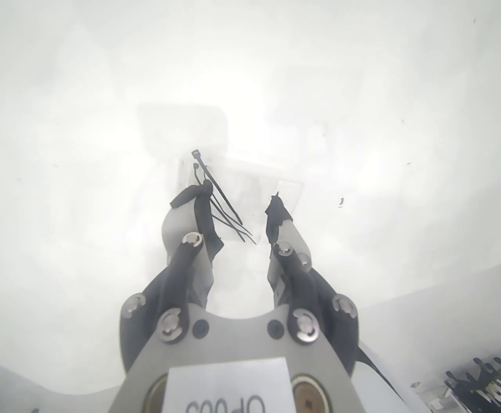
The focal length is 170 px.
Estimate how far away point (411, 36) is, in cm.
13.9
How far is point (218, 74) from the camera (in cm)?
13.5
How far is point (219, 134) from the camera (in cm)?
15.1
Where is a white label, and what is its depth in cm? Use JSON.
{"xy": [251, 386], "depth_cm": 4.7}
